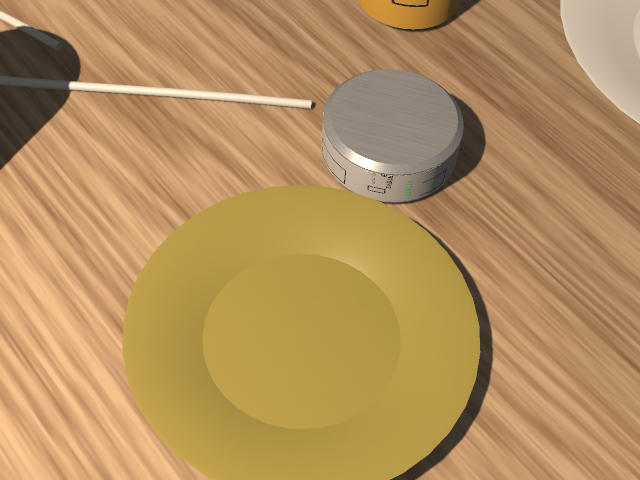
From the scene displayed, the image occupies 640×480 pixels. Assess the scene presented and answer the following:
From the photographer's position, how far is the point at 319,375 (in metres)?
0.483

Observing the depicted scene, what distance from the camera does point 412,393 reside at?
47.2 centimetres

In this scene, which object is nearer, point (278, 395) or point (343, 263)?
point (278, 395)

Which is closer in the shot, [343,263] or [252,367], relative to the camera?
[252,367]

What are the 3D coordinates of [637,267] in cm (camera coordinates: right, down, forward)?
(18.5, 1.6, 53.4)

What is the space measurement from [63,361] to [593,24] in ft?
1.361

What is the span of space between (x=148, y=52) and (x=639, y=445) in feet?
1.293

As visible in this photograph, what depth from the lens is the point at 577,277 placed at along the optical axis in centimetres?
52.9

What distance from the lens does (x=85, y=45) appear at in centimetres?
62.2

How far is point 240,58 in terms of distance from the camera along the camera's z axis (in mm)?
620

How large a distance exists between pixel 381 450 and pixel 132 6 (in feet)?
1.213

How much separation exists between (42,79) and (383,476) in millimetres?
341

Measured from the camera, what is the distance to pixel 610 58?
61.5cm

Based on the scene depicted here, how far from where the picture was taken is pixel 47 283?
20.22 inches

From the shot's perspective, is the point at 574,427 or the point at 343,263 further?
the point at 343,263

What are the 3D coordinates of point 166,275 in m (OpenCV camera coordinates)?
(-0.084, 0.020, 0.504)

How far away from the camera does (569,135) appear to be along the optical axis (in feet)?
1.939
